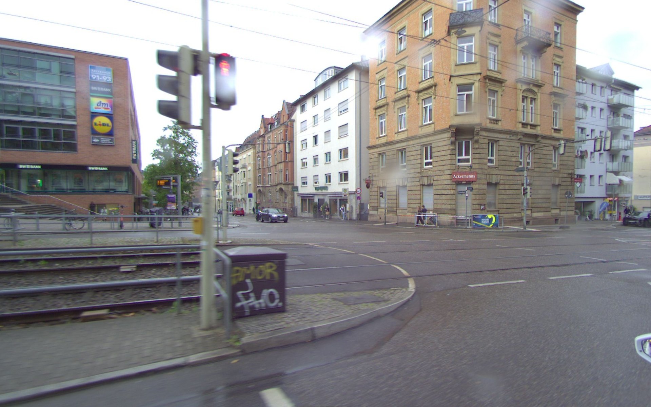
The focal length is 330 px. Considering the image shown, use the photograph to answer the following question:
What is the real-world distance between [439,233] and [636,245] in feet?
25.6

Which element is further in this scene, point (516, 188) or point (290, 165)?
point (290, 165)

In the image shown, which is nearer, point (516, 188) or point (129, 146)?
point (516, 188)

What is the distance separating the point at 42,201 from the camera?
3473cm

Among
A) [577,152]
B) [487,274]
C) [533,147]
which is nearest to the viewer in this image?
[487,274]

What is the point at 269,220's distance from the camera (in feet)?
109

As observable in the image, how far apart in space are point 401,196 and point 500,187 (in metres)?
8.49

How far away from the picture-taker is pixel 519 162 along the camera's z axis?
29197 millimetres

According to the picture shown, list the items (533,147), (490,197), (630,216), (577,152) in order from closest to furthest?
(490,197) < (533,147) < (630,216) < (577,152)

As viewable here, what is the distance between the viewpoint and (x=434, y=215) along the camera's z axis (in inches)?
1000

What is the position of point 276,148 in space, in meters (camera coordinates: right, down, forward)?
(-9.81, -10.48, 62.99)

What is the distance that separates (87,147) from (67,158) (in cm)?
210

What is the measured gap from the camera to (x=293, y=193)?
5731cm

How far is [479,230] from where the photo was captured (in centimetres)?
2105

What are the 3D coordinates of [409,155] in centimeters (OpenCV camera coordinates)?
(749, -448, 3064)

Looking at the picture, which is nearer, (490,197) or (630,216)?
(490,197)

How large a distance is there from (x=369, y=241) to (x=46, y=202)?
37784mm

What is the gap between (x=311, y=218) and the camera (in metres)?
41.6

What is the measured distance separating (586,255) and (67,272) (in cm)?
1463

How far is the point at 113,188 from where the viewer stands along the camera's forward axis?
124 ft

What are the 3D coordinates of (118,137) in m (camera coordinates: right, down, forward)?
(-22.74, -7.11, 36.16)

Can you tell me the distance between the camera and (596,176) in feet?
139

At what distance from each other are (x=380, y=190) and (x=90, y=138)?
100ft
